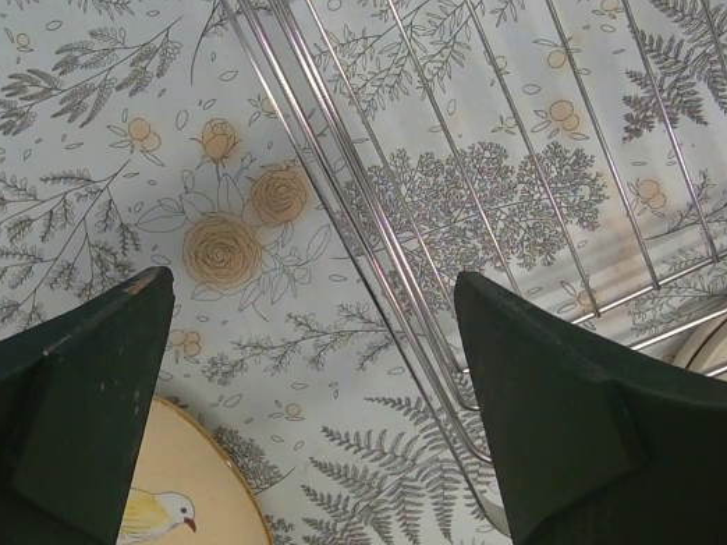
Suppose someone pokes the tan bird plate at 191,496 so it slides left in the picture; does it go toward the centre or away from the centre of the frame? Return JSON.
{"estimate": "away from the centre"}
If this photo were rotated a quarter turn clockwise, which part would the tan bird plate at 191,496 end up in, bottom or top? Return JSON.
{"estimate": "top"}
